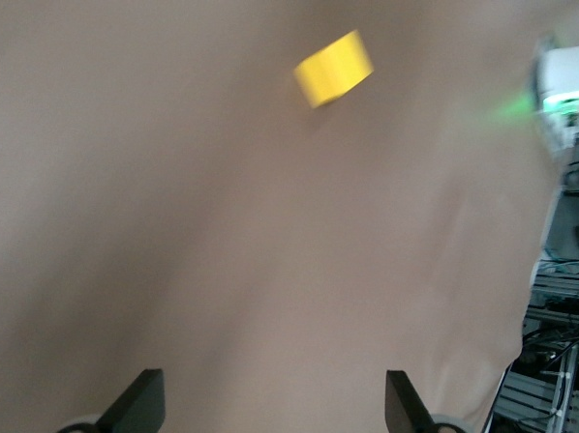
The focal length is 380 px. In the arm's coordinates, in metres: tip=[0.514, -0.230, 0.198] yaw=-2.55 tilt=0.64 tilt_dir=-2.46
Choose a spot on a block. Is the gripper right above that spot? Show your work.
Block: pixel (341, 65)
Spot straight below the gripper: (152, 304)
Offset right in the image: about 0.188 m
Offset up in the image: about 0.233 m
Image right, in the arm's axes = (cos(yaw), sin(yaw)) = (cos(-2.55), sin(-2.55)) = (-0.830, -0.558)
Image up, in the arm's axes = (-sin(yaw), cos(yaw)) = (0.558, -0.830)
Move = offset right * image right + offset up * image up = 0.188 * (-0.830, -0.558) + 0.233 * (0.558, -0.830) = (-0.026, -0.298) m
Target = tip + move = (0.514, -0.230) + (-0.026, -0.298) = (0.488, -0.528) m
Length of the move = sqrt((-0.026)^2 + (-0.298)^2) = 0.299 m
Lined up (within 0.02 m)? 0.299 >= 0.02, so no
